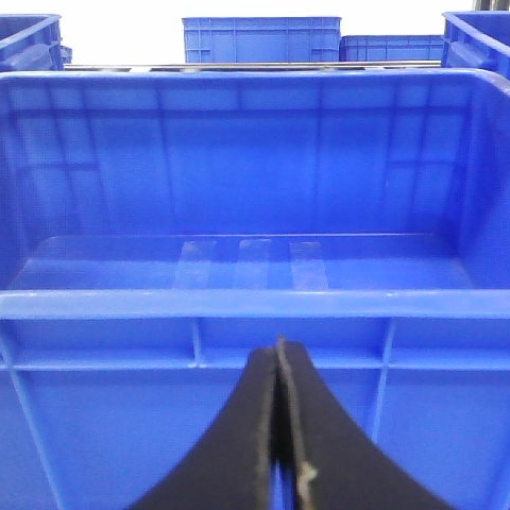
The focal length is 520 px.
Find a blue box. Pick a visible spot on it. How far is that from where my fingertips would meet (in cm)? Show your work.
Where the fingertips would meet: pixel (281, 386), depth ≈ 11.7 cm
Blue box: pixel (213, 39), depth ≈ 139.4 cm
Forward = object depth − fingertip depth = 139.4 − 11.7 = 127.7 cm
Right of the fingertips ≈ -14.8 cm
Down from the fingertips ≈ -57.0 cm
Total distance = √(forward² + right² + down²) = √(127.7² + (-14.8)² + (-57.0)²) = 140.6 cm
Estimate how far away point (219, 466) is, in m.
0.071
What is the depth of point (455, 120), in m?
0.463
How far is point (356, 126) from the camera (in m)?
0.463
